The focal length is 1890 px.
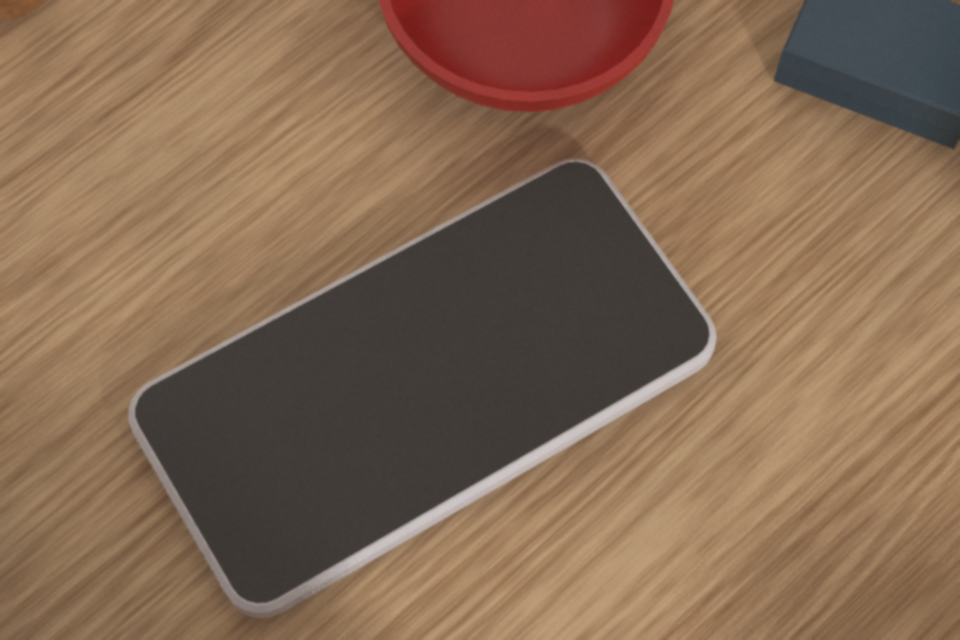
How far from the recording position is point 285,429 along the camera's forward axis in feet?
1.622

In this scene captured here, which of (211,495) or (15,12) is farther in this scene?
(15,12)

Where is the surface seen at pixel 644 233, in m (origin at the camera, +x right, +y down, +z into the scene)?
(0.045, -0.024, 0.520)

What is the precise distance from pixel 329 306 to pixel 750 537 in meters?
0.127

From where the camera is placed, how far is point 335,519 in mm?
485

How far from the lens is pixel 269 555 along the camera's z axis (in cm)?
48.1

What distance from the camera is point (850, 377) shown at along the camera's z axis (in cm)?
51.2

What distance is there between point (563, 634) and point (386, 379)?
81mm

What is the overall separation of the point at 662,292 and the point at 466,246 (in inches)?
2.16

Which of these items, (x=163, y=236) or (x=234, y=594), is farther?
(x=163, y=236)

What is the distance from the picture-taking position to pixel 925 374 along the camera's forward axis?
1.683ft

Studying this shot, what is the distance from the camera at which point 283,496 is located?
48.7cm

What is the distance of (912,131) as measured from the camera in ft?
1.776

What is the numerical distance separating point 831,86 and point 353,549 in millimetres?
191

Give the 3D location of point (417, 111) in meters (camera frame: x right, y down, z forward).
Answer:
(-0.018, -0.060, 0.544)

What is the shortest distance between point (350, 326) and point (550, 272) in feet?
0.185

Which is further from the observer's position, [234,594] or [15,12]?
[15,12]

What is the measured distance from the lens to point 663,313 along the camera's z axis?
1.673ft

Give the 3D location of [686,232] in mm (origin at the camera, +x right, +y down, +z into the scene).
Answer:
(58, -24, 529)

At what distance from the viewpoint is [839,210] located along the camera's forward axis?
53.3 centimetres

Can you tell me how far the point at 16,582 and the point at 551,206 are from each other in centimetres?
17.4
